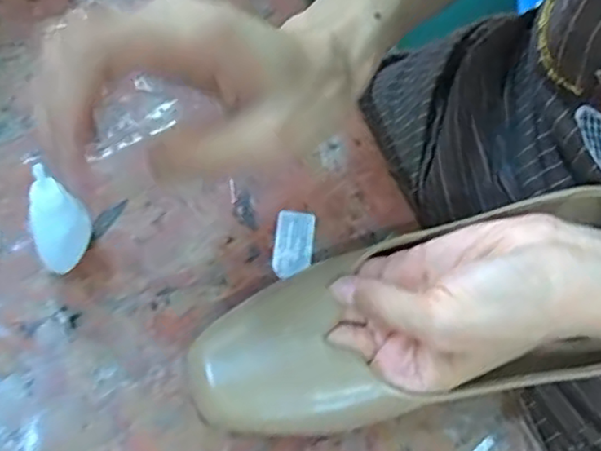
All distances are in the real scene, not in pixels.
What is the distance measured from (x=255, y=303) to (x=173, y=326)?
0.049 metres

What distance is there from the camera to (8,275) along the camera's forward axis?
32.0 centimetres

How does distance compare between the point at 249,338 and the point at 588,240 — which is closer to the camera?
the point at 588,240

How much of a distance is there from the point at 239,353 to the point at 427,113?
9.63 inches

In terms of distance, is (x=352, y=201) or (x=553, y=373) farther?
(x=352, y=201)

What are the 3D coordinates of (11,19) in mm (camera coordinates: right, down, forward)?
(-188, -134, 404)

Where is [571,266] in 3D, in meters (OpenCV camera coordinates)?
(0.103, 0.016, 0.236)

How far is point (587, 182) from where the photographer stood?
0.983 feet

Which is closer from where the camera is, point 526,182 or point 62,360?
point 62,360

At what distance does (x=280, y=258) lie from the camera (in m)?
0.333

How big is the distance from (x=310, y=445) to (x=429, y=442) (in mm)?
57

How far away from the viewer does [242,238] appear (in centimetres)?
33.7

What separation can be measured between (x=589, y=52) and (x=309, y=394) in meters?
0.181

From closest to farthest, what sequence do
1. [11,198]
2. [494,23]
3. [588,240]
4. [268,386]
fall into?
[588,240] < [268,386] < [11,198] < [494,23]

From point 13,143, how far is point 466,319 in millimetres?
274

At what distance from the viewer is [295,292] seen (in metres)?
0.297

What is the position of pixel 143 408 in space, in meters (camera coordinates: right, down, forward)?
(-0.075, 0.087, 0.291)

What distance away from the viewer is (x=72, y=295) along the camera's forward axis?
31.6cm

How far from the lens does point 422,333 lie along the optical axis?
9.33 inches

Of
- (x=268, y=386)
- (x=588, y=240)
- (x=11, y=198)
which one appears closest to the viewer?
(x=588, y=240)

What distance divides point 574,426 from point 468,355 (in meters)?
0.157

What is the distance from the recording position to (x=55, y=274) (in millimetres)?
319

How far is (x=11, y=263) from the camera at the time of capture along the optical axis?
0.323 metres
